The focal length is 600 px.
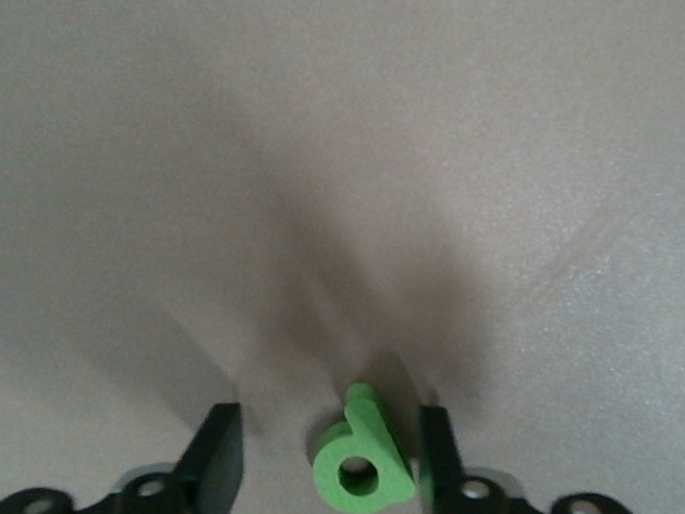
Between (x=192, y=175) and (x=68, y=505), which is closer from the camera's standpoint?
(x=68, y=505)

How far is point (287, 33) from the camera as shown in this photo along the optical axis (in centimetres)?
13.3

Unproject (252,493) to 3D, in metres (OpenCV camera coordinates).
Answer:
(-0.025, 0.065, 0.168)

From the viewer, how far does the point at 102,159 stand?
145mm

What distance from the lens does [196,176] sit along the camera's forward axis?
14.4 cm

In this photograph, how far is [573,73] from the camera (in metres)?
0.130

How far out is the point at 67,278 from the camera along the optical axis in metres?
0.154

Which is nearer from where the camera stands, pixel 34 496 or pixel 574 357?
pixel 34 496

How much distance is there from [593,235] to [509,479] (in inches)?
2.66

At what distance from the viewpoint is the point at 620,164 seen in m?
0.135

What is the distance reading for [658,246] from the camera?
0.140 metres

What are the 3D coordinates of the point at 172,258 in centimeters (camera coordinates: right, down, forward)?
(-4.2, 0.0, 15.0)

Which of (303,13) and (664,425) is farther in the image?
(664,425)

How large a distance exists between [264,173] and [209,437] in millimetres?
63

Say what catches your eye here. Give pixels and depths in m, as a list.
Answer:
- green letter (361, 462): 0.161 m
- table (516, 88): 0.132 m

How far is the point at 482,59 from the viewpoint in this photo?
131 millimetres

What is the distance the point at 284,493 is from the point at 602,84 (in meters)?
0.133
